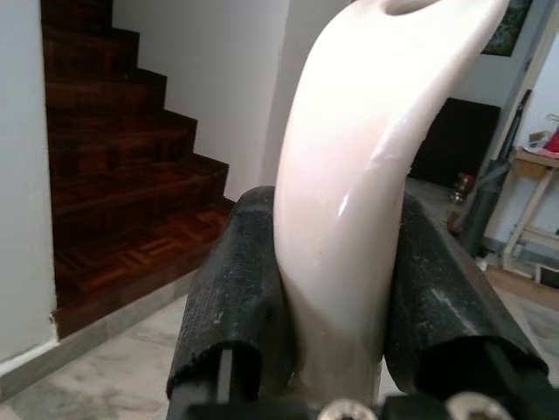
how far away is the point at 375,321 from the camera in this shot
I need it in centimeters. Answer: roughly 6.1 centimeters
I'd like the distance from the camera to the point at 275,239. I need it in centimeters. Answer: roughly 6.2 centimeters
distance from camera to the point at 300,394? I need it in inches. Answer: roughly 2.7 inches
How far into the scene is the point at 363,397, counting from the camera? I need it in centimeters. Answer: roughly 6.9 centimeters
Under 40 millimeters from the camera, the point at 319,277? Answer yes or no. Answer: no
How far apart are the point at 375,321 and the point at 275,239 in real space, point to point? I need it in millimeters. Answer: roughly 22 millimeters
